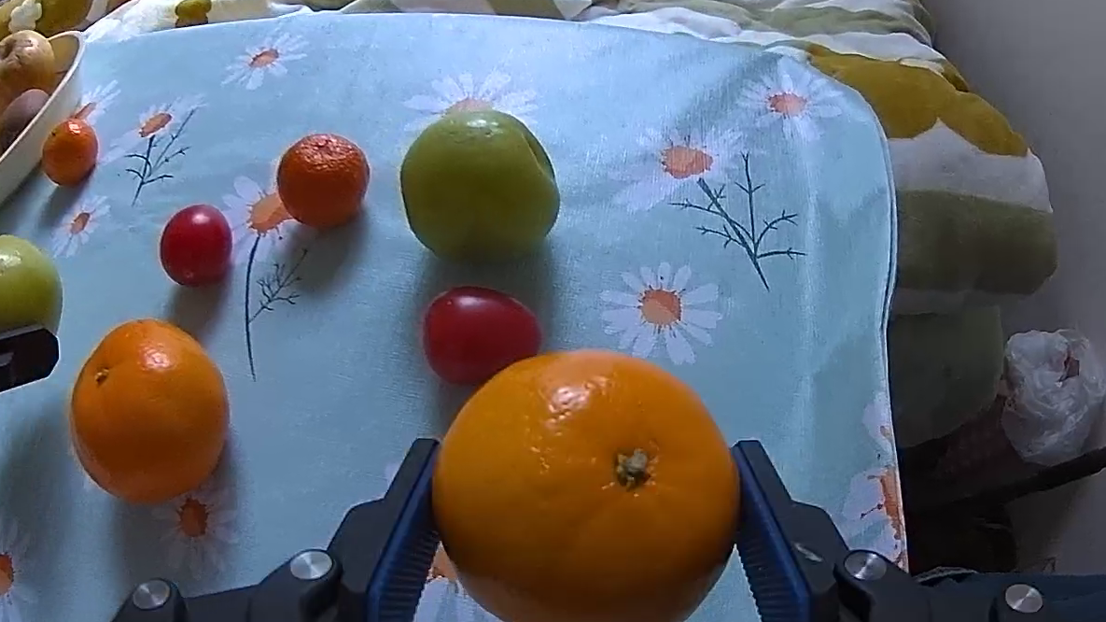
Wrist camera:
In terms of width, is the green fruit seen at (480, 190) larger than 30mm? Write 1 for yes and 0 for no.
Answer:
1
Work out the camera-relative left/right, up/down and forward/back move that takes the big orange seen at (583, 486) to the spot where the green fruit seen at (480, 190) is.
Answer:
left 31mm, then up 63mm, then forward 80mm
